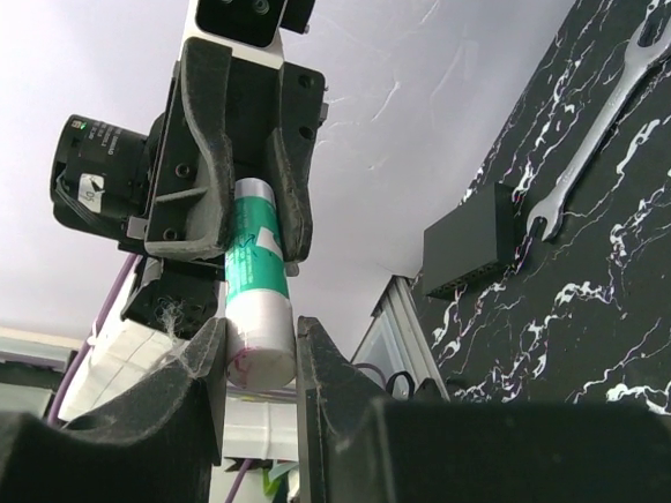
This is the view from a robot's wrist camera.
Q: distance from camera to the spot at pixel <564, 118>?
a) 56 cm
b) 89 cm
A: a) 56 cm
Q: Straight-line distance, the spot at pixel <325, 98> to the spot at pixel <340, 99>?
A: 2 cm.
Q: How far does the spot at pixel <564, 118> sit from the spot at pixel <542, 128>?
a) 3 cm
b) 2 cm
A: a) 3 cm
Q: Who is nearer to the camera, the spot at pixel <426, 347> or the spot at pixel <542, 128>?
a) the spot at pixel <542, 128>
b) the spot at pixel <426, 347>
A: a) the spot at pixel <542, 128>
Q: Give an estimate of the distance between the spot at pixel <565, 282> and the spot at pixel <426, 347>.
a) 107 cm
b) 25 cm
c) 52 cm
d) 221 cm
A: b) 25 cm
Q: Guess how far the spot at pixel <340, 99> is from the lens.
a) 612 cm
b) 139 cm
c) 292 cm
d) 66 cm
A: d) 66 cm
